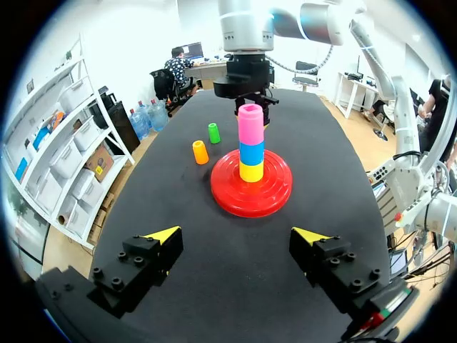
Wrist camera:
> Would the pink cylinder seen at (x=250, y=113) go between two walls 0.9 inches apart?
No
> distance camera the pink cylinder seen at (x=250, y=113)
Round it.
Approximately 8 inches
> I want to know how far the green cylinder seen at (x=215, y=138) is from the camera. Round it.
Approximately 16 inches
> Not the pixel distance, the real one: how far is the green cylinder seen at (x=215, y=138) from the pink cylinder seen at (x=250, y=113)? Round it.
Approximately 9 inches
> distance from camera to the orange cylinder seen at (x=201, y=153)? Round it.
Approximately 14 inches
